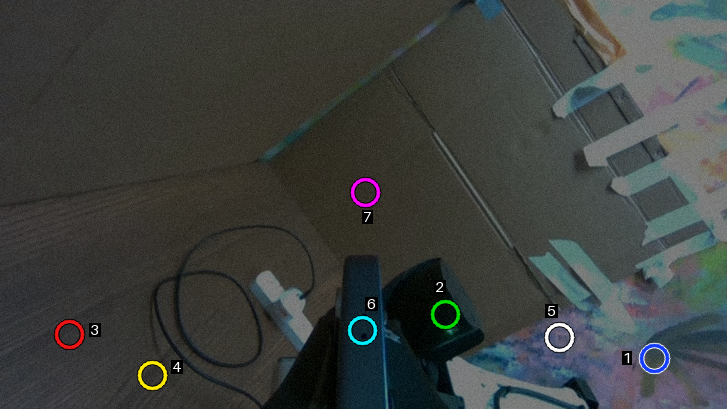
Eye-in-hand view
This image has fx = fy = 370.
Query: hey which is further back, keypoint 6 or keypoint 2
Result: keypoint 2
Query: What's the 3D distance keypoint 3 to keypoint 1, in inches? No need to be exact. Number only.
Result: 50
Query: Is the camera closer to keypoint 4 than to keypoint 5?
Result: yep
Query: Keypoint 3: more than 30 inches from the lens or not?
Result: nope
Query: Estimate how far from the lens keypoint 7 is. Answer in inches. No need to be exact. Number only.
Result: 42
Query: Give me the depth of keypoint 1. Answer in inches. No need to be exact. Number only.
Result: 38
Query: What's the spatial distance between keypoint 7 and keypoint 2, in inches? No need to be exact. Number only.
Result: 32
